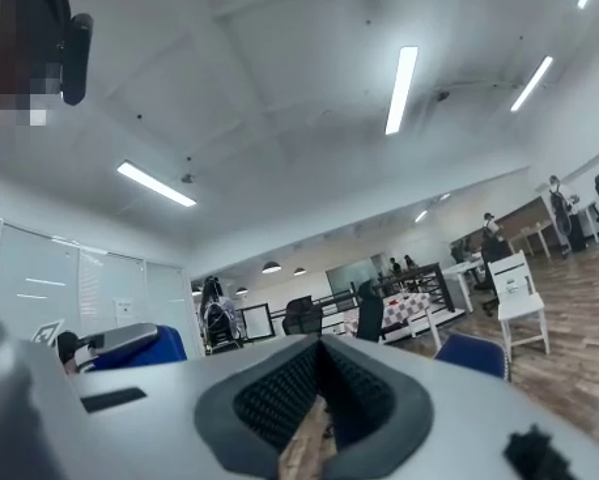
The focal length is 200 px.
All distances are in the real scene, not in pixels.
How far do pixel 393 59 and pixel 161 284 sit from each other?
5039mm

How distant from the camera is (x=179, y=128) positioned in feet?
7.91

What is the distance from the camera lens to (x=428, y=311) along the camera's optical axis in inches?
73.14

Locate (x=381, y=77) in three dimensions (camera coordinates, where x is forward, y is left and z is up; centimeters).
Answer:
(219.8, -112.8, 238.0)

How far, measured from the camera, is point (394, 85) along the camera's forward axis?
5.127 ft

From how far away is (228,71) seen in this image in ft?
6.22

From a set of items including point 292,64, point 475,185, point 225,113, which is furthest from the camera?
point 475,185

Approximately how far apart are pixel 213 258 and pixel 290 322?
2.56 meters

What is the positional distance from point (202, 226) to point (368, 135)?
12.791 ft

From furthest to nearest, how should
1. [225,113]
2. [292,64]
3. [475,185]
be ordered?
[475,185] > [225,113] > [292,64]

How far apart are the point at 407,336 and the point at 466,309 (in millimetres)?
1236

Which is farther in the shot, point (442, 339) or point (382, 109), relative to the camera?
point (382, 109)

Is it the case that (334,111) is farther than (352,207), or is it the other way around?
(352,207)

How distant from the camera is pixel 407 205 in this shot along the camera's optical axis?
10.271 ft

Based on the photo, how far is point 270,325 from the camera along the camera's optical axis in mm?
2496

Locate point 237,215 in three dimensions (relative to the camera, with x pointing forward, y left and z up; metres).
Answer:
(3.938, 1.270, 0.501)

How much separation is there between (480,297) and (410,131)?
355.3cm

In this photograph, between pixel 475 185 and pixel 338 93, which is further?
pixel 475 185

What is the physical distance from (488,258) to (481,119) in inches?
120.00

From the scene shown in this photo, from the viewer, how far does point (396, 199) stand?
10.463 feet

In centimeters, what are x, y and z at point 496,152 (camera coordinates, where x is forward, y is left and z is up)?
(281.7, -425.2, 194.4)

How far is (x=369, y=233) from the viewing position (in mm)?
5600

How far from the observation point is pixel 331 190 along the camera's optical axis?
3547 mm
